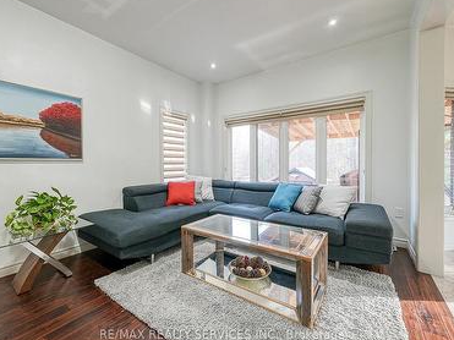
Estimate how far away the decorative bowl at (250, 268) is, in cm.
177.1
